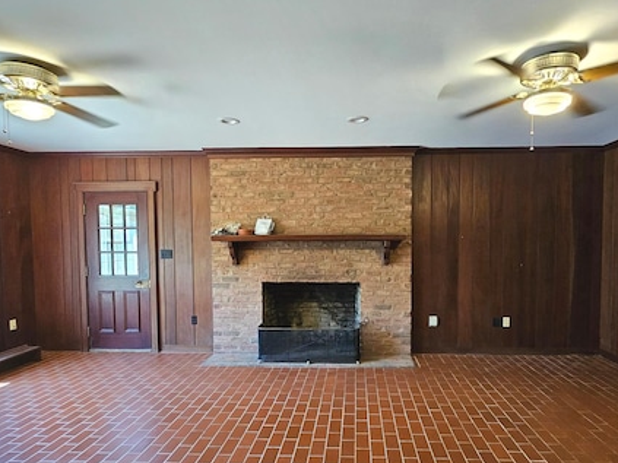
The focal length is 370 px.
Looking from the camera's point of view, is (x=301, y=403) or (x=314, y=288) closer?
(x=301, y=403)

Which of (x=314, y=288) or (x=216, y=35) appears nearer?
(x=216, y=35)

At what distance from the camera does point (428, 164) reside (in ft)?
14.8

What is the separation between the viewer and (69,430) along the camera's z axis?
282 centimetres

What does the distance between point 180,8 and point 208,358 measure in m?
3.75

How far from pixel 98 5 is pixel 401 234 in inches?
134

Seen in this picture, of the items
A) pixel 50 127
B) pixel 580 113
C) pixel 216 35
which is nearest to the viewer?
pixel 216 35

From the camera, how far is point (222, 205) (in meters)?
4.69

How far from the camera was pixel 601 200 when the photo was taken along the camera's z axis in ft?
13.8

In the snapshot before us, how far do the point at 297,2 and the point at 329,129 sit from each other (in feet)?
6.54

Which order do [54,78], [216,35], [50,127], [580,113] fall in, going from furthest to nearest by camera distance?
[50,127], [580,113], [54,78], [216,35]

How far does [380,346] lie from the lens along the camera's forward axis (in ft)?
14.3

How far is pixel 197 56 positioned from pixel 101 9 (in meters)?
0.54

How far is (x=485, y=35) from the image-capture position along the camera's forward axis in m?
1.98

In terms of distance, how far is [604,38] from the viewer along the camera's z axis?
6.34 feet

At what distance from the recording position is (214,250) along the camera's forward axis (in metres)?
4.71

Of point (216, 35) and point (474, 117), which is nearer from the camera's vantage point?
point (216, 35)

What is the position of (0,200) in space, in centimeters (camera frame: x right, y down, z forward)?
(-362, -33, 471)

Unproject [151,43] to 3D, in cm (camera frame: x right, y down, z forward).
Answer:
(-87, -105, 222)

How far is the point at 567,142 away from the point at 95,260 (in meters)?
6.01

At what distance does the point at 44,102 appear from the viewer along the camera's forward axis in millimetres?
2713

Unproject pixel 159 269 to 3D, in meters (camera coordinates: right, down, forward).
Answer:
(-1.89, 0.52, 4.89)

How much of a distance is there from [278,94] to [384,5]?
1258mm
